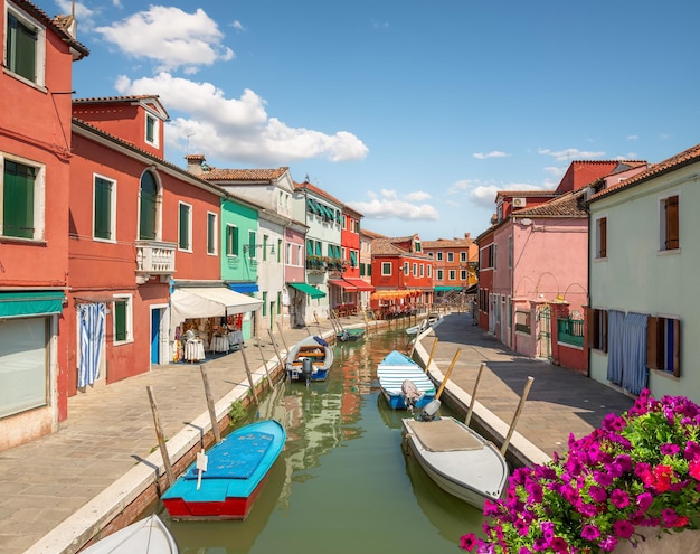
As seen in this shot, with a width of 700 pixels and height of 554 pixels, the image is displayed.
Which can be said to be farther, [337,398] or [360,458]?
[337,398]

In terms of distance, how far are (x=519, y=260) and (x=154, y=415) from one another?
17.9m

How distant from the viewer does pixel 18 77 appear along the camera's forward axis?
9.02 metres

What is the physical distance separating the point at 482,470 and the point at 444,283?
62.1 m

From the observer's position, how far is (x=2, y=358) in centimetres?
894

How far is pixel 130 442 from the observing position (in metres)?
9.55

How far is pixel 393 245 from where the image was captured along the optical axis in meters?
56.1

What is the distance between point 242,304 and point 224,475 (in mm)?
11292

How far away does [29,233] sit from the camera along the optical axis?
951 centimetres

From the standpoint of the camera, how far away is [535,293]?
22.9 m

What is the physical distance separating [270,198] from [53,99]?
65.7ft

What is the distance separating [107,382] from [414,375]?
29.5 ft

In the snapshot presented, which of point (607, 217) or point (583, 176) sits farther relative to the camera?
point (583, 176)

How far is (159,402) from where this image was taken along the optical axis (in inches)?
499

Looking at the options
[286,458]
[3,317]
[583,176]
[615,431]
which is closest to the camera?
[615,431]

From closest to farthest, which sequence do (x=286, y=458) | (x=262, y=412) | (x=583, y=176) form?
(x=286, y=458)
(x=262, y=412)
(x=583, y=176)

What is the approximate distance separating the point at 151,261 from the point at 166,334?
126 inches

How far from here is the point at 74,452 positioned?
29.2 feet

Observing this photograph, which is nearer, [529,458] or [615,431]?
[615,431]

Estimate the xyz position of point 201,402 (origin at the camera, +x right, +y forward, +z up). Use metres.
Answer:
(-3.69, 12.90, -3.12)

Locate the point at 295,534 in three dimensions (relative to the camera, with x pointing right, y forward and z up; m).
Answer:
(-0.83, 7.96, -3.95)

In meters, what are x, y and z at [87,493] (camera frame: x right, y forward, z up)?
(-3.71, 7.34, -3.06)
